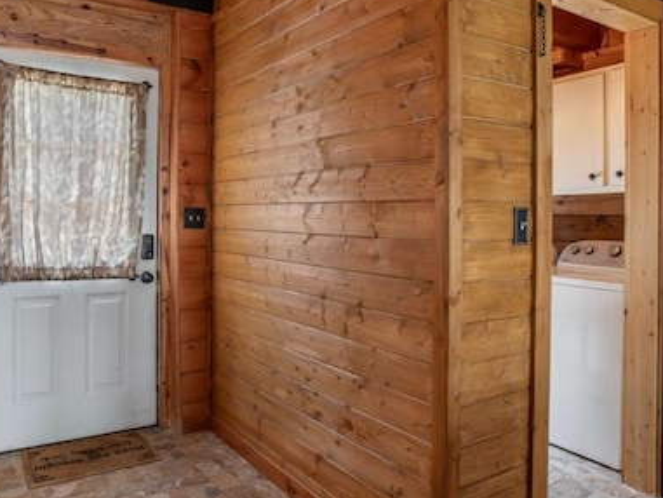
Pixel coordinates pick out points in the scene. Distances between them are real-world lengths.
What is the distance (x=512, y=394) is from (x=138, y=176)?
2.28m

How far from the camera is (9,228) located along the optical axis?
2743 millimetres

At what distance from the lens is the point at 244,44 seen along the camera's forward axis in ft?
9.37

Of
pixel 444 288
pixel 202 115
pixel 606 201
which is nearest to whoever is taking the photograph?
pixel 444 288

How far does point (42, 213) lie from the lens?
2.83 m

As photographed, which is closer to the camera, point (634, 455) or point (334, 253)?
point (334, 253)

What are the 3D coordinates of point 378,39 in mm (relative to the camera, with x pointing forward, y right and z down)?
(2001, 169, -777)

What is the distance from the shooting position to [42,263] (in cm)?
285

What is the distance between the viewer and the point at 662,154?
2.60m

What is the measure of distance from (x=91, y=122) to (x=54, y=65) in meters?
0.36

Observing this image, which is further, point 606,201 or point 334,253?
point 606,201

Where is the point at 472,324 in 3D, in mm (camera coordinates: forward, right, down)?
(1882, 461, 247)

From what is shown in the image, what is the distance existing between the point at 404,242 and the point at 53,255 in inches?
79.1

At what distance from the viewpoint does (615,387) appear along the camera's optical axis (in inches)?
112

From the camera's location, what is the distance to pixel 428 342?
1.86 meters

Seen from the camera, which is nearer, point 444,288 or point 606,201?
point 444,288

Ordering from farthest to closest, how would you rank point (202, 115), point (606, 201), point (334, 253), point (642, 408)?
1. point (606, 201)
2. point (202, 115)
3. point (642, 408)
4. point (334, 253)

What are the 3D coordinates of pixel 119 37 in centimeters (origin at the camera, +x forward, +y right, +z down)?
(300, -123, -122)

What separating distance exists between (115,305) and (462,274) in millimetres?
2129

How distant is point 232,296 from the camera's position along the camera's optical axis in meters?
3.03

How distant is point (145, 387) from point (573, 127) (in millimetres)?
3137

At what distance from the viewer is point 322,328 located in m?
2.35

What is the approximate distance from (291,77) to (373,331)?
1.21 m
